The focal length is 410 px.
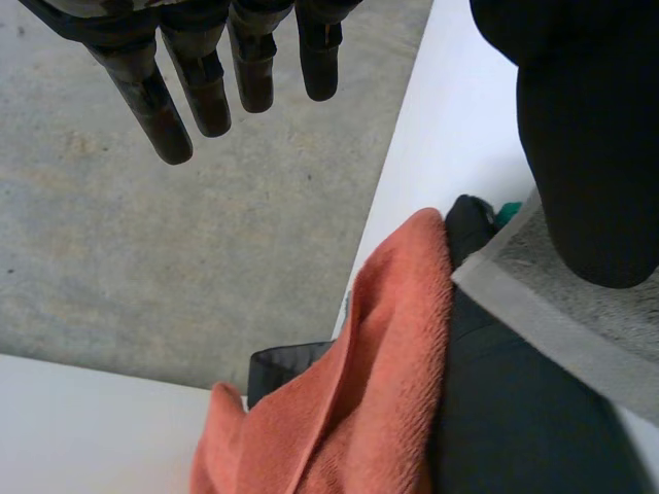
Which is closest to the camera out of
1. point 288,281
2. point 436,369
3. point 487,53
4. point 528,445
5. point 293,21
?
point 528,445

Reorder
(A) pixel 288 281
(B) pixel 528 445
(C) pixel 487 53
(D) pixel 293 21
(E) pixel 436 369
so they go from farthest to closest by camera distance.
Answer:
1. (A) pixel 288 281
2. (D) pixel 293 21
3. (C) pixel 487 53
4. (E) pixel 436 369
5. (B) pixel 528 445

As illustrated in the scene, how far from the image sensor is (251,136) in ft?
1.832

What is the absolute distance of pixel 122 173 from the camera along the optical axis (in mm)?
546

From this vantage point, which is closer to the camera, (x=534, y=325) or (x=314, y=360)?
(x=534, y=325)

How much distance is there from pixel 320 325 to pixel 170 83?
407 millimetres

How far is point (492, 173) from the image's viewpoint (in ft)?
0.944

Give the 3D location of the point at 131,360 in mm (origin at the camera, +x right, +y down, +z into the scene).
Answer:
(-304, 168, 613)

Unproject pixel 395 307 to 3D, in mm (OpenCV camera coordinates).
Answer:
(41, 36, 256)

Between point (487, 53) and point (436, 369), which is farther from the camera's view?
point (487, 53)

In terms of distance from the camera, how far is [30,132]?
518mm

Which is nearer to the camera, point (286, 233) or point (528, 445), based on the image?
point (528, 445)

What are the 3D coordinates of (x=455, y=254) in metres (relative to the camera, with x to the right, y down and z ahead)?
(0.073, 0.002, 0.236)

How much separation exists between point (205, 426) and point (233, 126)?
38.5 cm

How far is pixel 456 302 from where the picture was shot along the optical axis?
214 mm

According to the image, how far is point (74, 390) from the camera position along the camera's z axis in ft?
1.782

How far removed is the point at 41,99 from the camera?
0.511 m

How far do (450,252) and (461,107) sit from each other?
0.614 ft

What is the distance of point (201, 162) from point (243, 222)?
10.2 cm

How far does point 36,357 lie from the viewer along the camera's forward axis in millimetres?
590

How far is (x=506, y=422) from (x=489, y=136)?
0.717 feet

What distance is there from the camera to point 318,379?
0.316 metres

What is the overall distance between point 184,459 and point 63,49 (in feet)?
1.734
